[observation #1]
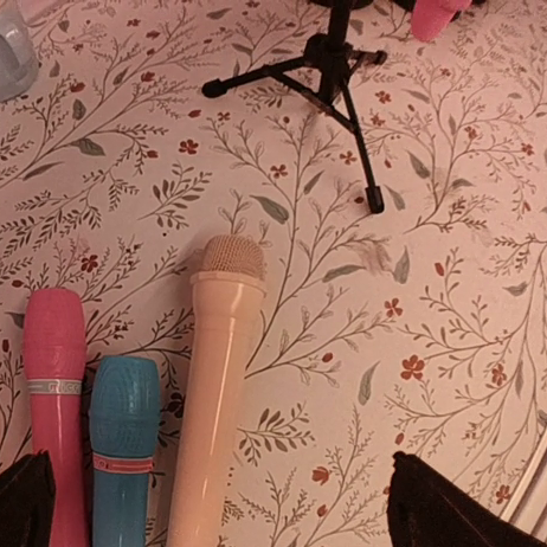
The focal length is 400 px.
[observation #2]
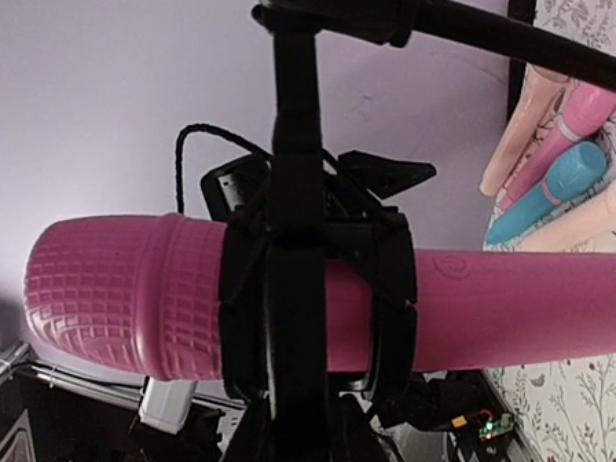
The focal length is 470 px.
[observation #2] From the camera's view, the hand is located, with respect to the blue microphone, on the left.
